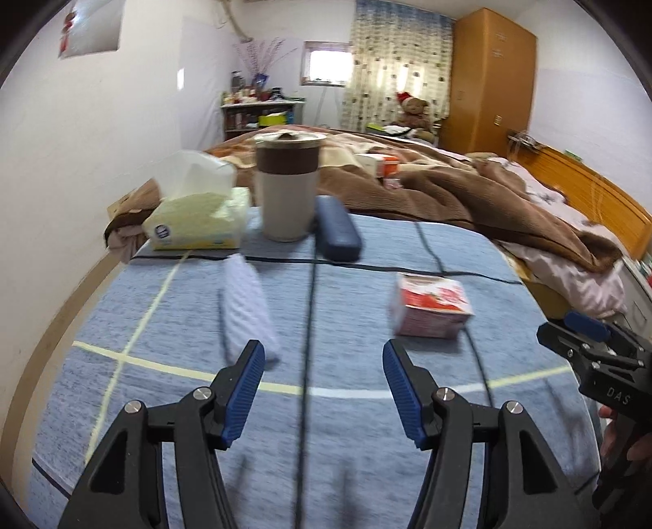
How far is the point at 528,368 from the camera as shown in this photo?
186mm

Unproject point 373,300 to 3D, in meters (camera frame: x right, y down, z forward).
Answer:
(0.052, 0.020, 0.252)

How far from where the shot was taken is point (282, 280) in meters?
0.266

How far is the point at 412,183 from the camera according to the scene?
0.656 metres

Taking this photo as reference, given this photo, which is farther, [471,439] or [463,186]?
[463,186]

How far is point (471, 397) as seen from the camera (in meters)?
0.170

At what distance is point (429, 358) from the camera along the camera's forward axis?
201 millimetres

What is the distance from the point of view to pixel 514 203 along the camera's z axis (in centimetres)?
53.0

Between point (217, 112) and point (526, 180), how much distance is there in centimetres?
244.3

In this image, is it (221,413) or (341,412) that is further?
(341,412)

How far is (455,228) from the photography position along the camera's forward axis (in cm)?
40.3

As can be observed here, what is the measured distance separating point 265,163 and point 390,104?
8.072 ft

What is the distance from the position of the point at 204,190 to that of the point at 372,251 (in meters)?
0.232

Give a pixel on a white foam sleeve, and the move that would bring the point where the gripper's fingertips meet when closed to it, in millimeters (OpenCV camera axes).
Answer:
(249, 309), offset (-58, -12, 63)

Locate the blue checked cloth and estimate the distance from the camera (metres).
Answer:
(347,464), 0.134 metres

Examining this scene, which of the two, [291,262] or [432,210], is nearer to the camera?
[291,262]

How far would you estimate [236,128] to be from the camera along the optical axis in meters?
1.919

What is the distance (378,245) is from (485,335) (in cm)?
18.1

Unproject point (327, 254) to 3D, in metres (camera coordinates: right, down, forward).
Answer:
(0.006, -0.032, 0.297)
